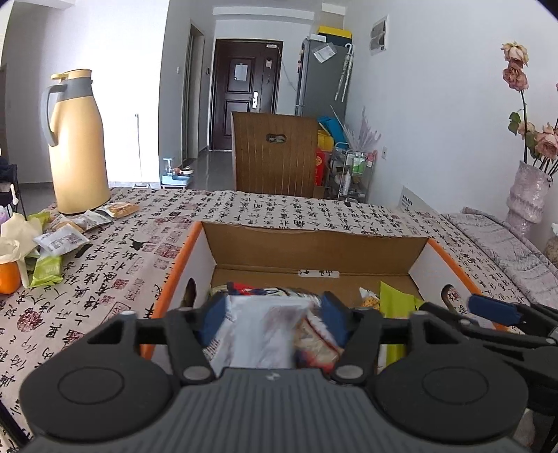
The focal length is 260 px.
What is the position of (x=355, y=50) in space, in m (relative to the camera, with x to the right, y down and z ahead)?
(0.890, -2.000, 2.226)

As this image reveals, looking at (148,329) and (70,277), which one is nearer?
(148,329)

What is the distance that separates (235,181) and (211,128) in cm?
372.7

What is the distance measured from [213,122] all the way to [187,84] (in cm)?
123.8

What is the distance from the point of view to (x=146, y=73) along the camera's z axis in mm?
1981

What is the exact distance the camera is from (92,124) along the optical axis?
0.403 m

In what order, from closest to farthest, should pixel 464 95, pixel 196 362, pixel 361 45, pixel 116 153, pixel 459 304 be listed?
1. pixel 196 362
2. pixel 459 304
3. pixel 464 95
4. pixel 361 45
5. pixel 116 153

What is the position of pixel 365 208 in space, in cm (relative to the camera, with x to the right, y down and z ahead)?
(21.9, -6.1, 60.0)

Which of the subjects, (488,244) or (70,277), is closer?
(70,277)

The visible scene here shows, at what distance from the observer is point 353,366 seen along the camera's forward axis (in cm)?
6.1

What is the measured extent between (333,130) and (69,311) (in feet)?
8.451

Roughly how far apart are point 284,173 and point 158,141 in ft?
6.118

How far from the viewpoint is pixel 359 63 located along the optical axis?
2164mm

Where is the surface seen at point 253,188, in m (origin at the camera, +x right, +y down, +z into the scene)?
(-0.087, -0.192, 1.098)

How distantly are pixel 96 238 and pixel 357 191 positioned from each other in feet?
6.356

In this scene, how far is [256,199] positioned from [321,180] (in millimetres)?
1364

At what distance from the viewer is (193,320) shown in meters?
0.093

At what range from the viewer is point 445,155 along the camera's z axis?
103.1cm

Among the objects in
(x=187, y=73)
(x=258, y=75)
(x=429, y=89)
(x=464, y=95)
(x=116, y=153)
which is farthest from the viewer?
(x=258, y=75)

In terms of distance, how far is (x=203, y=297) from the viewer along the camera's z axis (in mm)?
277

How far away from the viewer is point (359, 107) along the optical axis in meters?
2.248

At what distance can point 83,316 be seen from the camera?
0.229m
